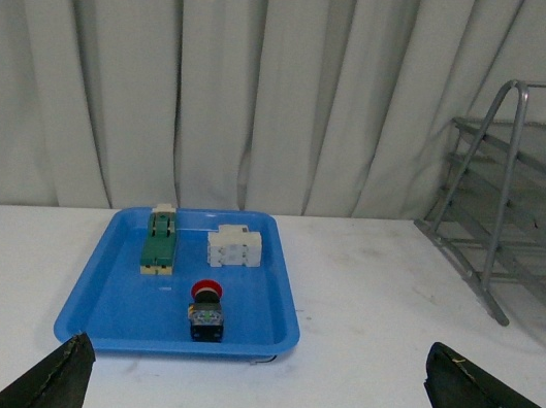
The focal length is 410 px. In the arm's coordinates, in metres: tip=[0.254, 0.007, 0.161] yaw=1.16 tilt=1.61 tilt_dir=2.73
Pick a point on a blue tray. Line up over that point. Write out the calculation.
Blue tray: pixel (131, 312)
Spot straight below the gripper: below the image
Offset right in the image ≈ -0.103 m
Offset up in the image ≈ 0.331 m
Image right, in the arm's axes = (cos(yaw), sin(yaw)) = (cos(1.16), sin(1.16)) = (0.399, 0.917)
Image up, in the arm's axes = (-sin(yaw), cos(yaw)) = (-0.917, 0.399)
Move = offset right · image right + offset up · image up = -0.103 · (0.399, 0.917) + 0.331 · (-0.917, 0.399) = (-0.345, 0.038) m
New position = tip + move = (0.254, 0.007) + (-0.345, 0.038) = (-0.091, 0.045) m
Length of the move = √((-0.345)² + 0.038²) = 0.347 m
Lined up before moving (within 0.02 m)? 0.347 ≥ 0.02, so no
